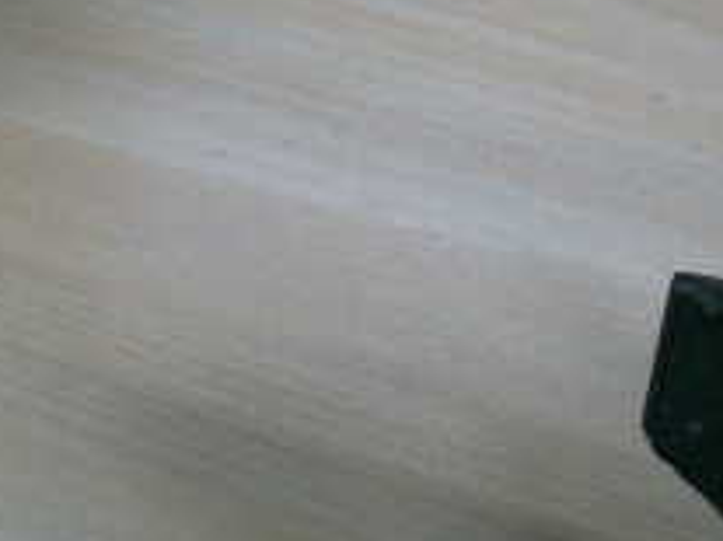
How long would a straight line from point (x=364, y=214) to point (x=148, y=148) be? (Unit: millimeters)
43 mm
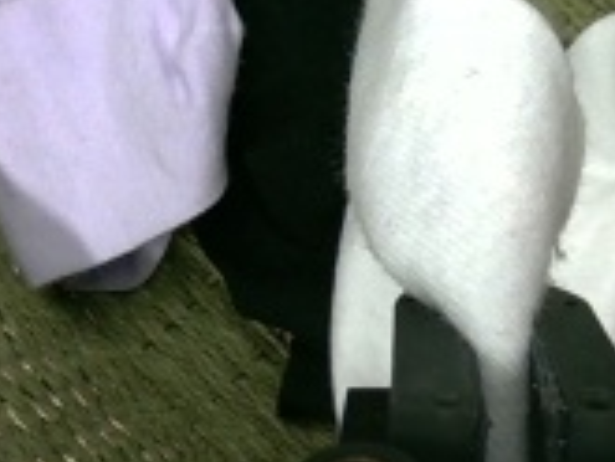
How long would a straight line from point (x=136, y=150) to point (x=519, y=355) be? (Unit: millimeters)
171 mm
